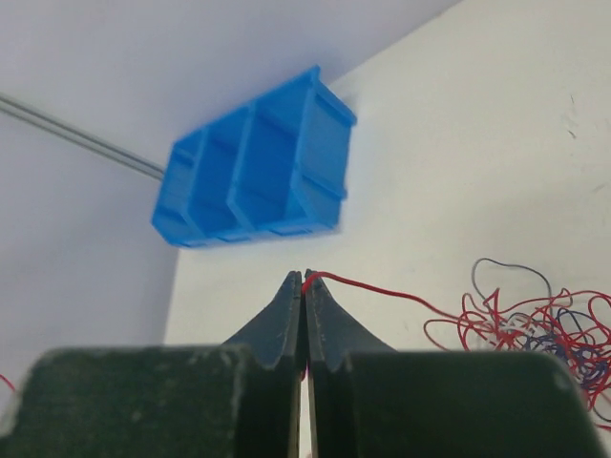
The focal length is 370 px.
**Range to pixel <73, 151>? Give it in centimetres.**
84.7

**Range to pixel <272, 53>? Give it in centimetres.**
65.4

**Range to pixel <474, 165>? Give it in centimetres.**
45.7

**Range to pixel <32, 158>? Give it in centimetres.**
78.0

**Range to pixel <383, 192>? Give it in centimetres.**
53.9

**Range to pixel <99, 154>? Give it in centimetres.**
89.0

